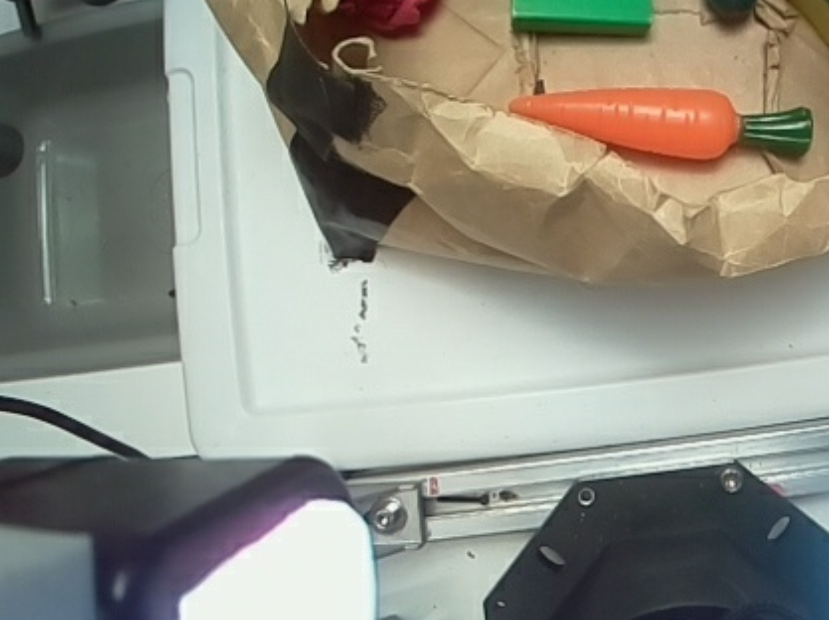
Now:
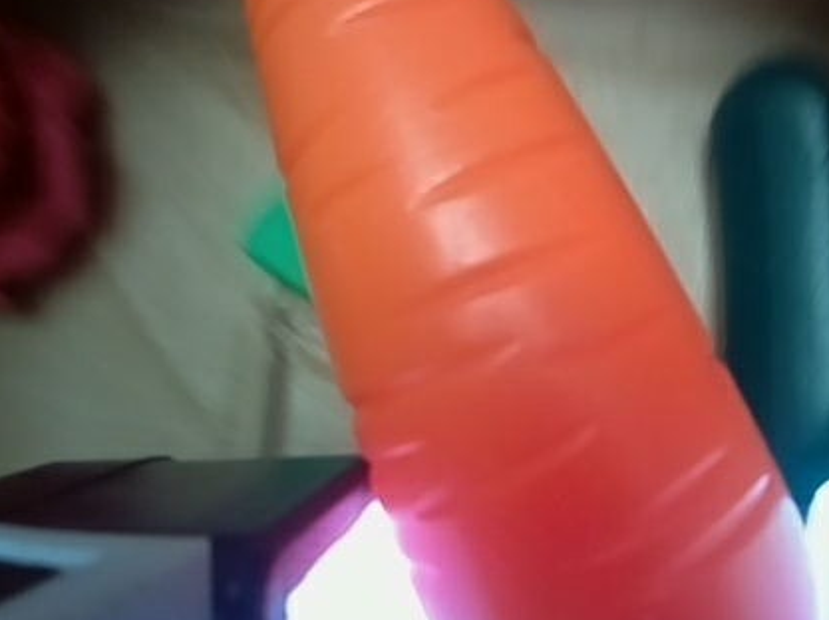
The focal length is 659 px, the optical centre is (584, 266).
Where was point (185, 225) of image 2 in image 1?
out of view
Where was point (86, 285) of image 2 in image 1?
[431, 17]
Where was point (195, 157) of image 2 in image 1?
out of view
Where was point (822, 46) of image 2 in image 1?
out of view
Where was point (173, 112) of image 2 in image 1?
out of view
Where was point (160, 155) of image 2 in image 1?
out of view
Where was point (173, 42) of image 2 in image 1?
out of view
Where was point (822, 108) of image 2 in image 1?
out of view
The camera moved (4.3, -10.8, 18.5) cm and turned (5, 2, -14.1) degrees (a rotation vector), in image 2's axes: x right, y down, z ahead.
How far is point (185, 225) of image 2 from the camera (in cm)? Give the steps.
In image 1: out of view, so can't triangulate
Estimated depth ≈ 12.5 cm
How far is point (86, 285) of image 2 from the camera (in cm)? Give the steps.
In image 1: (431, 17)
Lens distortion: too large to triangulate
Estimated depth ≈ 12.2 cm
